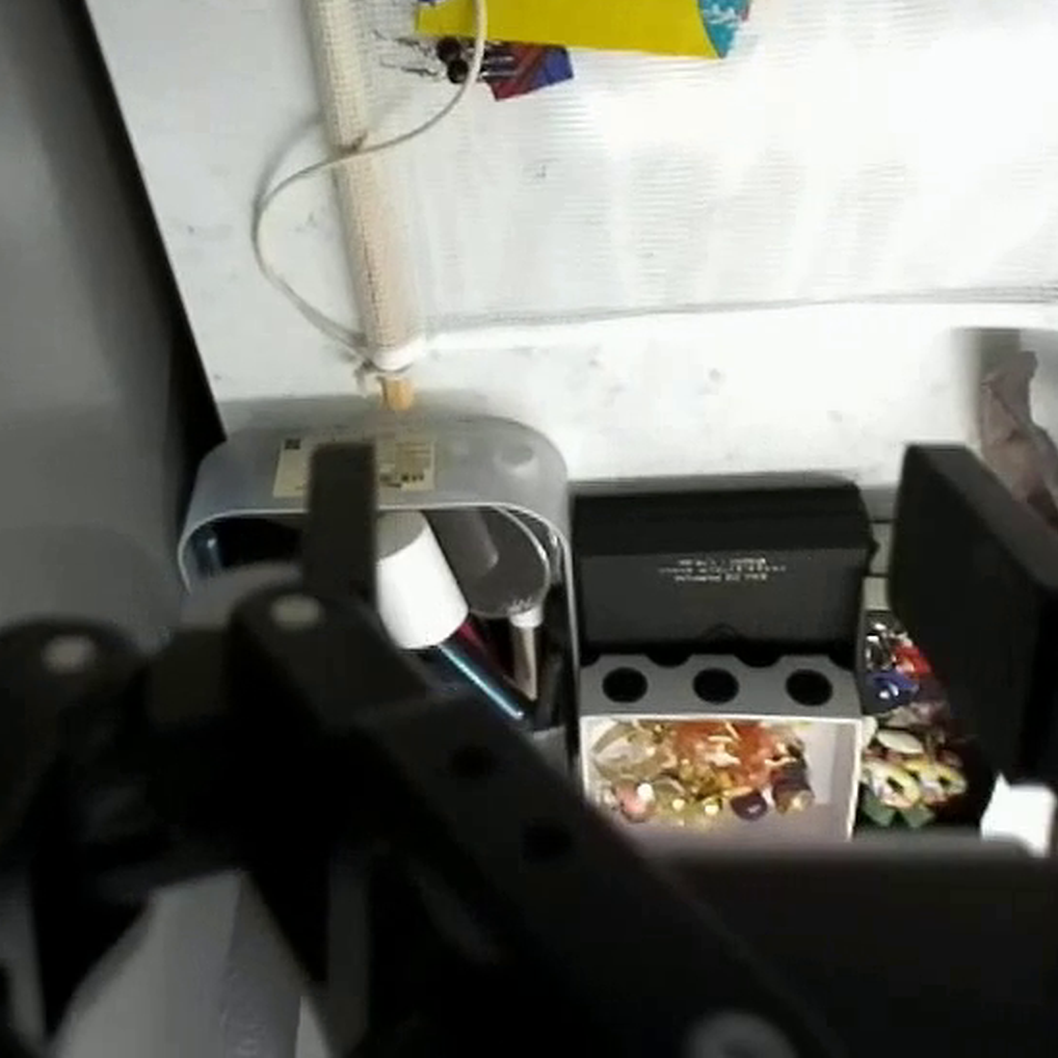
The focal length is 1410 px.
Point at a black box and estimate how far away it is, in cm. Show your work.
Location: (719, 569)
Opposite edges: (577, 574), (864, 574)
Size in the image = 864 - 577 = 287 px
Physical size ≈ 11.1 cm
Distance = focal length · physical size / size in the image = 1410 · 11.1 / 287 = 54.5 cm
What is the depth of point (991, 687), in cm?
14.0
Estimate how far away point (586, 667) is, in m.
0.599
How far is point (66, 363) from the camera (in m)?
0.479
